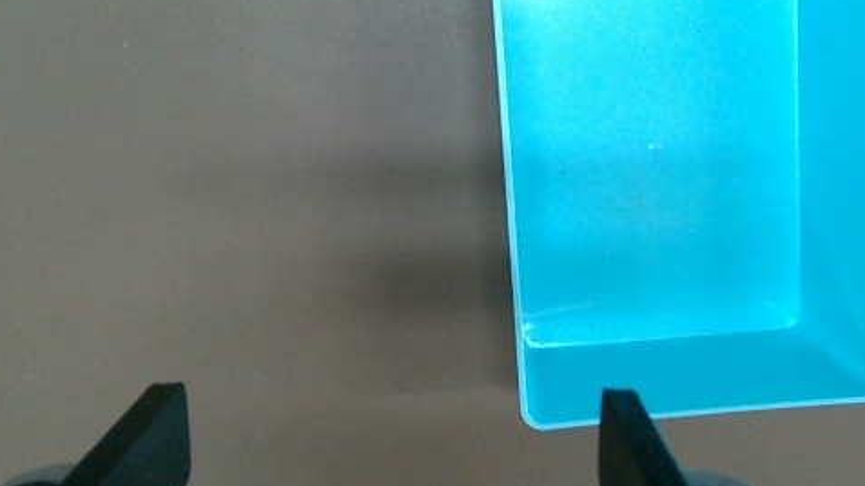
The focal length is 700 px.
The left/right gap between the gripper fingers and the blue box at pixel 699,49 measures 20 centimetres right.
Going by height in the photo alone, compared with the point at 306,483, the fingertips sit higher.
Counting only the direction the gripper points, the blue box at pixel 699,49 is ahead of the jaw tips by 36 centimetres.
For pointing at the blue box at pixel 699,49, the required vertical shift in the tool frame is up.
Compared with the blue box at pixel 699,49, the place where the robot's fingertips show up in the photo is lower.
